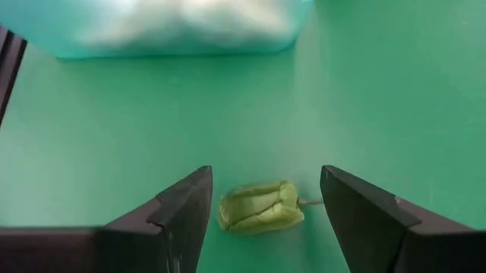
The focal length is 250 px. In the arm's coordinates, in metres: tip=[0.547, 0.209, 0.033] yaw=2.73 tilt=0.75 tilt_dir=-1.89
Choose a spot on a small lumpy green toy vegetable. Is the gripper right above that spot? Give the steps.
Small lumpy green toy vegetable: at (260, 206)
Spot straight below the gripper: (266, 184)
Error right in the image ≈ -0.003 m
Error up in the image ≈ -0.011 m
Image right, in the arm's axes = (cos(yaw), sin(yaw)) = (cos(2.73), sin(2.73)) = (-0.916, 0.400)
Image up, in the arm's axes = (-sin(yaw), cos(yaw)) = (-0.400, -0.916)
Move = error right · image right + error up · image up = -0.003 · (-0.916, 0.400) + (-0.011) · (-0.400, -0.916) = (0.007, 0.009) m
Target = tip + move = (0.547, 0.209) + (0.007, 0.009) = (0.554, 0.218) m
Distance to move = √(0.007² + 0.009²) = 0.011 m
Lined up (within 0.02 m)? 0.011 < 0.02, so yes
